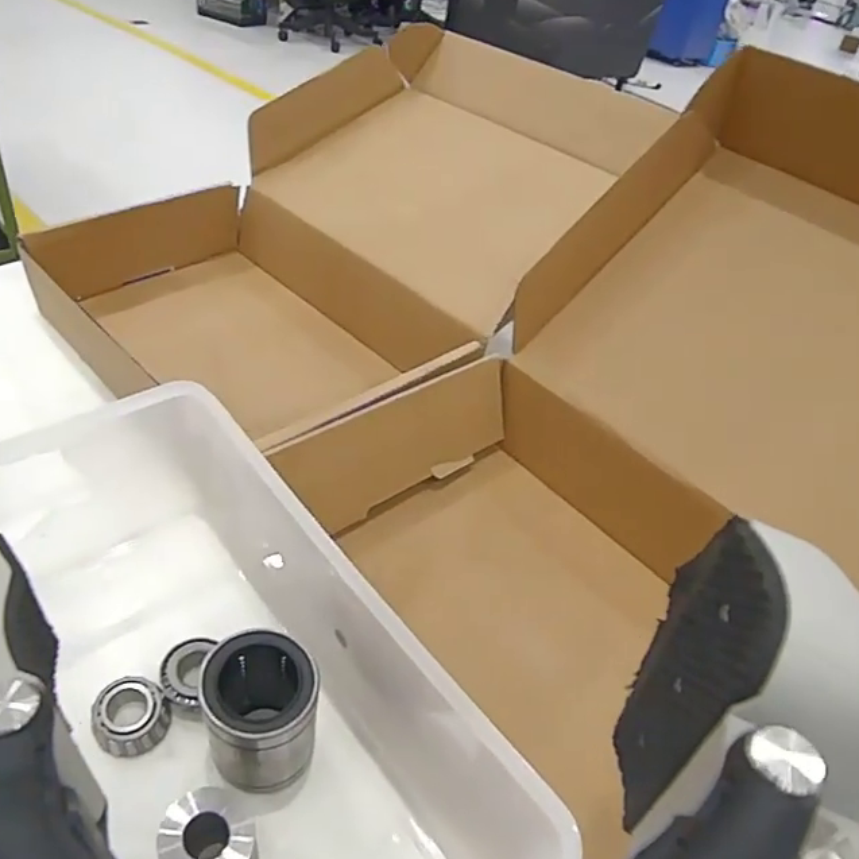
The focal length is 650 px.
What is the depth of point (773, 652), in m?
0.076
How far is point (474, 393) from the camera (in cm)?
43.7
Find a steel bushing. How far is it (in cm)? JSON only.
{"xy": [258, 680], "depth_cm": 29.3}
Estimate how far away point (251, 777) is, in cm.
29.2
